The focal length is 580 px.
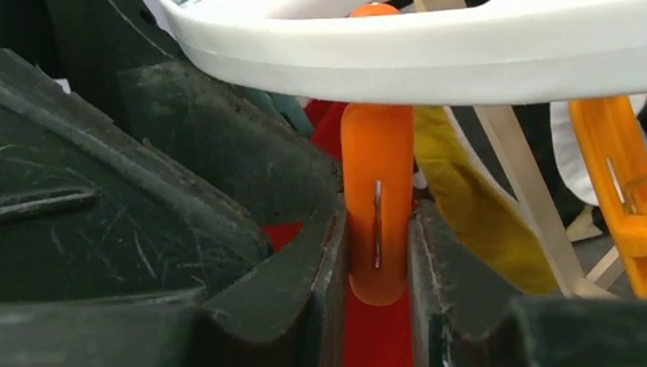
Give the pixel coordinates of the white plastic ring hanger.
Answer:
(630, 26)

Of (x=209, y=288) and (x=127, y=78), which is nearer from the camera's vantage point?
(x=209, y=288)

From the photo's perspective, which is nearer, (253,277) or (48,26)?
(253,277)

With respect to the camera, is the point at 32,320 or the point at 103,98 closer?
the point at 32,320

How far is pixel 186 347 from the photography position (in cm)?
3.7

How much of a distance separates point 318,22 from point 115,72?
0.080m

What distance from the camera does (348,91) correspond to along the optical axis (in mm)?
111

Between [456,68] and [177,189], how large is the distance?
0.055 meters

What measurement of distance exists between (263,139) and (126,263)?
0.052 meters

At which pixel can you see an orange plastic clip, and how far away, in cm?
(378,158), 12.4 cm

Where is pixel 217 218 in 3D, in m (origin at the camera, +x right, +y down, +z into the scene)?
(-0.019, 0.006, 0.110)

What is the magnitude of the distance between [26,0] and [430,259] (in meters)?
0.134

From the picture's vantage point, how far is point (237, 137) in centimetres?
15.6

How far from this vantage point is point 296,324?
70mm

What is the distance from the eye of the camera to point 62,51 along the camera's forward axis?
171 millimetres

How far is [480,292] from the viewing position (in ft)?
0.275

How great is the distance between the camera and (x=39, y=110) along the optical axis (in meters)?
0.111

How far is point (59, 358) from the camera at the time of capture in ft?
0.116

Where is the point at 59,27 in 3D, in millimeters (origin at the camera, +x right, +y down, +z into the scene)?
(-74, -45, 170)
